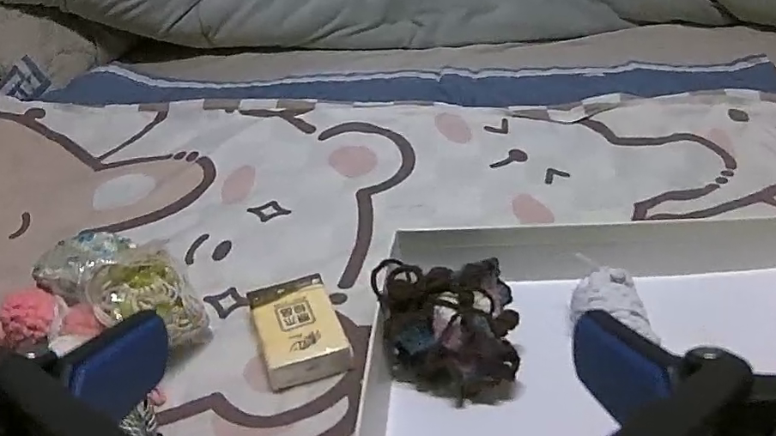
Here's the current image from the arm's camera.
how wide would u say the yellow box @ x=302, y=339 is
5.4 cm.

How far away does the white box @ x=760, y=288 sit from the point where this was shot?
40.7 cm.

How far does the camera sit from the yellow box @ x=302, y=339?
39.1 cm.

